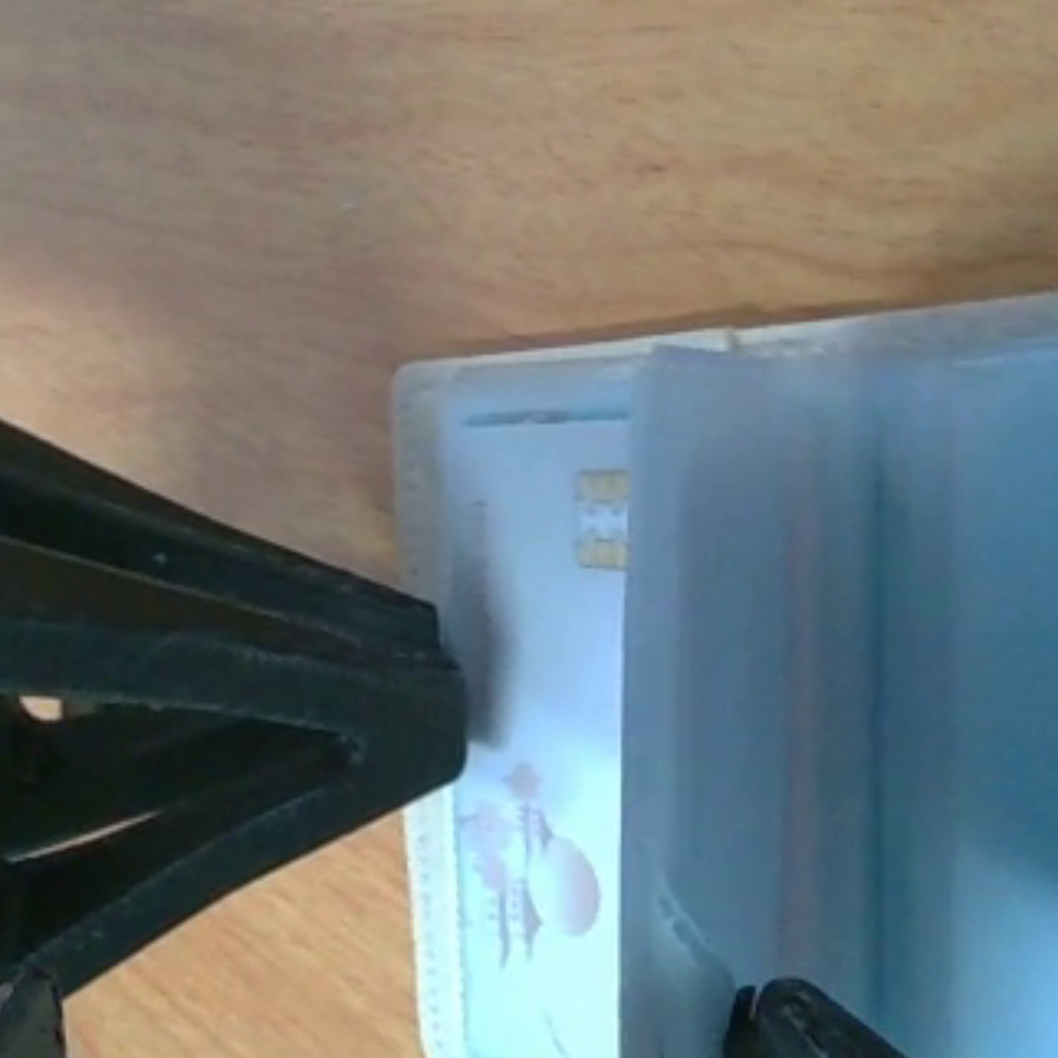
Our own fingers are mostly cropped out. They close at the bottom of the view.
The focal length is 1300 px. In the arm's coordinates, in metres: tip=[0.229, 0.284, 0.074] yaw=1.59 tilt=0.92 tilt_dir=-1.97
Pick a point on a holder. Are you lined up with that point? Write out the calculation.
Holder: at (510, 464)
Going straight down, the gripper lands at: (762, 904)
Error right in the image: about -0.051 m
Error up in the image: about 0.041 m
Image right, in the arm's axes = (cos(yaw), sin(yaw)) = (cos(1.59), sin(1.59)) = (-0.019, 1.000)
Image up, in the arm's axes = (-sin(yaw), cos(yaw)) = (-1.000, -0.019)
Move = error right * image right + error up * image up = -0.051 * (-0.019, 1.000) + 0.041 * (-1.000, -0.019) = (-0.040, -0.052) m
Goal = tip + move = (0.229, 0.284) + (-0.040, -0.052) = (0.189, 0.232) m
Distance to move = sqrt((-0.040)^2 + (-0.052)^2) = 0.066 m
Lined up (within 0.02 m)? 0.066 >= 0.02, so no
